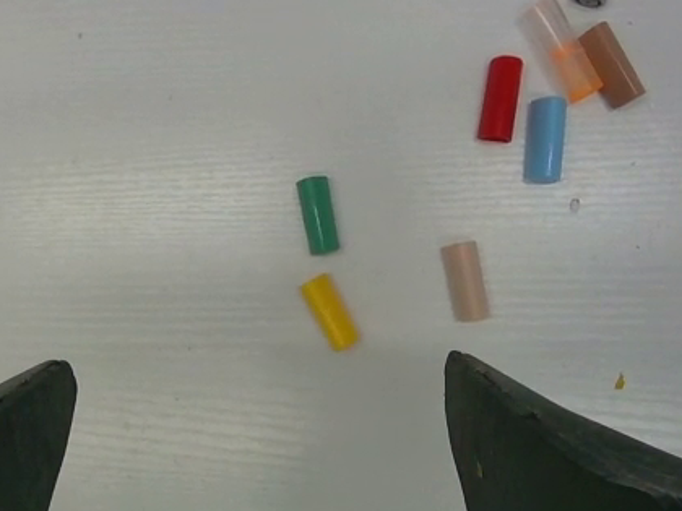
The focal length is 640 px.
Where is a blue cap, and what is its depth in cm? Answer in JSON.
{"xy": [544, 135], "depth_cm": 23.6}
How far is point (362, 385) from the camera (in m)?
0.261
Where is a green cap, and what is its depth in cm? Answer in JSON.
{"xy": [314, 188], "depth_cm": 25.2}
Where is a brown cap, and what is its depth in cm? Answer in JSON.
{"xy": [624, 86], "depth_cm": 22.9}
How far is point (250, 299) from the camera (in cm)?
26.6
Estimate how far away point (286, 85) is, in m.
0.258
